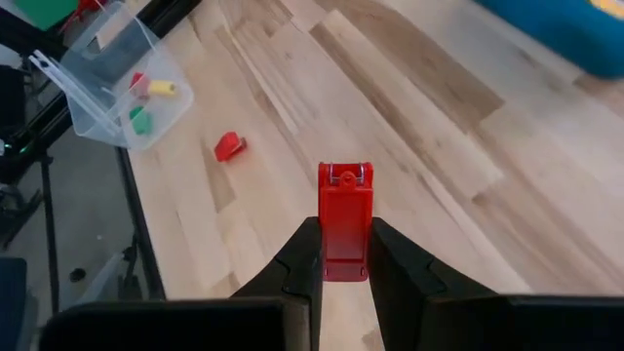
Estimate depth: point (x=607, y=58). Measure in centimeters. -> It's roughly 22.9 cm from the lens.
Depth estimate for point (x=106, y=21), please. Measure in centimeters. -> I'd say 48.7 cm.
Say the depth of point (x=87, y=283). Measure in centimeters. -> That's 167.8 cm.
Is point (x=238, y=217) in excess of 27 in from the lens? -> No.
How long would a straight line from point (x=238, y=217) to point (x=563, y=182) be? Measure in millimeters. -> 303 mm or so.
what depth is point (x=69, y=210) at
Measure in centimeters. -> Somewhere near 195.4 cm.
